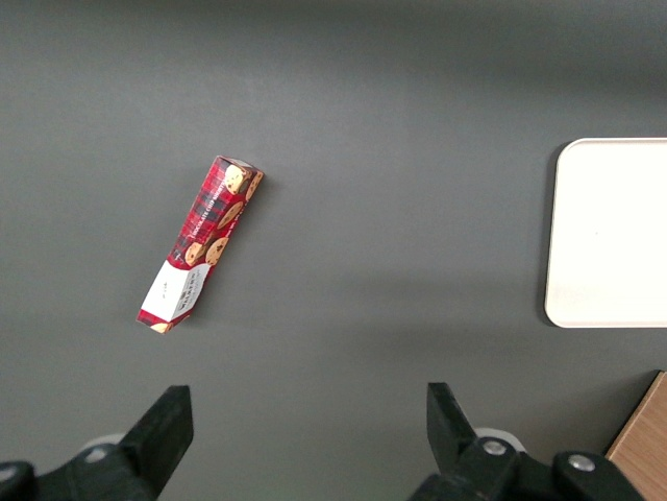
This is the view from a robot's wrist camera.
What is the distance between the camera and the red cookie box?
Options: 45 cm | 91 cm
45 cm
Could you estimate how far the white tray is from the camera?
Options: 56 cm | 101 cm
56 cm
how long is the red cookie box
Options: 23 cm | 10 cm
23 cm
